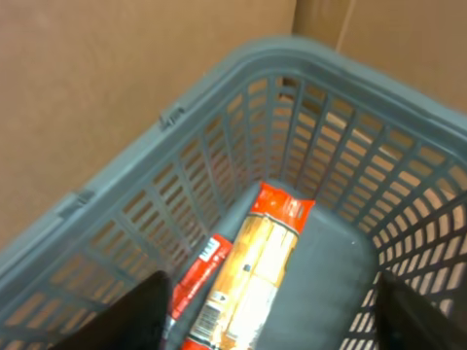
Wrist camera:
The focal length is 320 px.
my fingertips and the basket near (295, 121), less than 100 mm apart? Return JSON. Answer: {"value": false}
